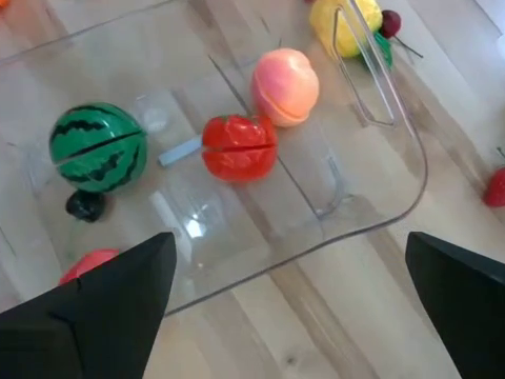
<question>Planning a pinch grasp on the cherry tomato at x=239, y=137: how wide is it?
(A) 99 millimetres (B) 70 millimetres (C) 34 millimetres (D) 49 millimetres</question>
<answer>(D)</answer>
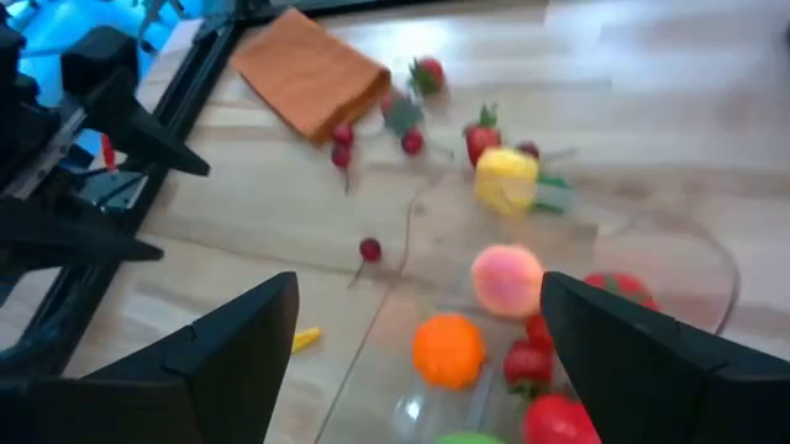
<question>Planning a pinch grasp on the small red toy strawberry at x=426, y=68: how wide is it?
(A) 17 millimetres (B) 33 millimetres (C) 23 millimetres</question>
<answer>(B)</answer>
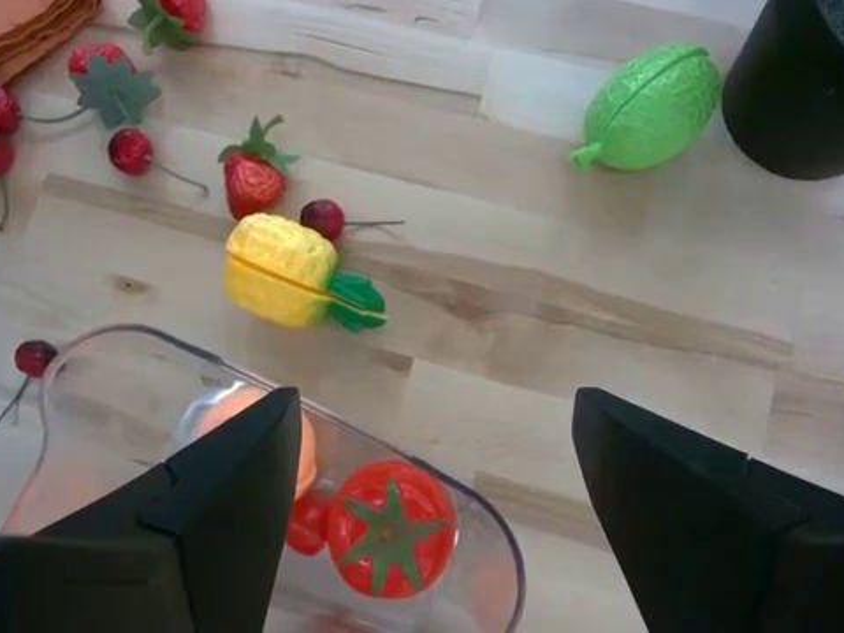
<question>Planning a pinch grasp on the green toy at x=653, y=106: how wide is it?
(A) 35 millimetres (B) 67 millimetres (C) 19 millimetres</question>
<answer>(B)</answer>
